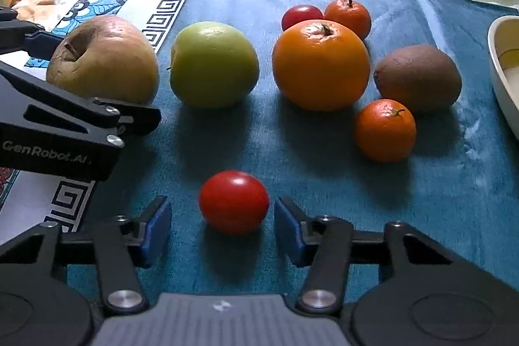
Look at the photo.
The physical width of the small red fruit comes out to 3.3 cm.
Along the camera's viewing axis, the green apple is 18.4 cm out.
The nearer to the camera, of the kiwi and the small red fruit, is the small red fruit.
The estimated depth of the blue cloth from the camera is 15.0 cm.
